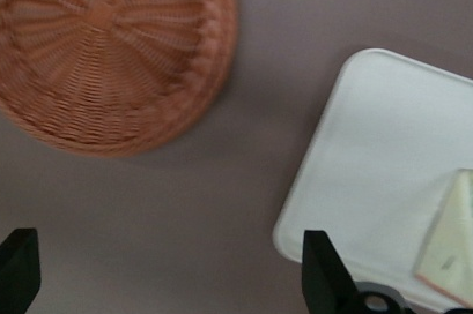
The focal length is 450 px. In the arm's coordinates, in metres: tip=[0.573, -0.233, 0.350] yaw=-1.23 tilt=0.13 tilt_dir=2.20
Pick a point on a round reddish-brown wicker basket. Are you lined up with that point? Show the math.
Round reddish-brown wicker basket: at (95, 0)
Spot straight below the gripper: (233, 77)
Gap right in the image ≈ -0.148 m
Gap up in the image ≈ 0.085 m
Image right, in the arm's axes = (cos(yaw), sin(yaw)) = (cos(-1.23), sin(-1.23)) = (0.334, -0.942)
Image up, in the arm's axes = (-sin(yaw), cos(yaw)) = (0.942, 0.334)
Move = gap right × image right + gap up × image up = -0.148 × (0.334, -0.942) + 0.085 × (0.942, 0.334) = (0.031, 0.168) m
Goal = tip + move = (0.573, -0.233) + (0.031, 0.168) = (0.604, -0.065) m
Distance to move = √(0.031² + 0.168²) = 0.171 m
Lined up (within 0.02 m)? 0.171 ≥ 0.02, so no
